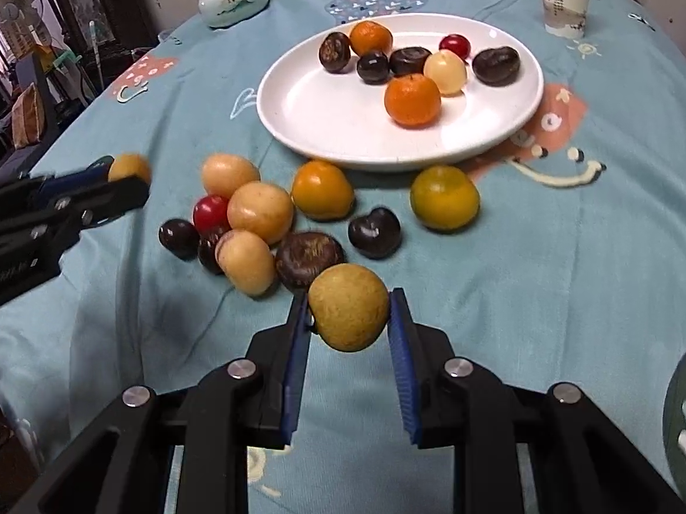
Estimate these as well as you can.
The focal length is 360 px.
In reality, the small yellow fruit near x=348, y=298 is 0.9in wide.
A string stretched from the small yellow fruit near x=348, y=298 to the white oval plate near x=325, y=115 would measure 9.4in.
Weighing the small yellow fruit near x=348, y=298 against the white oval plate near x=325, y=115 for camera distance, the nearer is the small yellow fruit.
